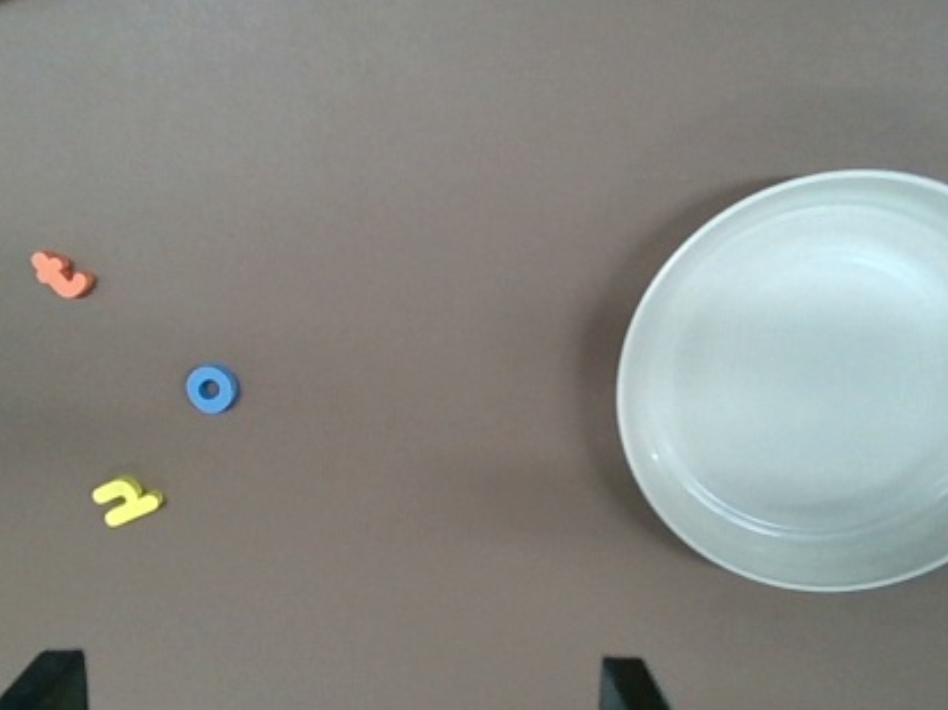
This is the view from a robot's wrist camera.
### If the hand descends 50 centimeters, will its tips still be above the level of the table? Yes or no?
no

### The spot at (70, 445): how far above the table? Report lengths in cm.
~0.0 centimeters

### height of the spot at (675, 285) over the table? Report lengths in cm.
~1.6 centimeters

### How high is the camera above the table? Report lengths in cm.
~43.1 centimeters

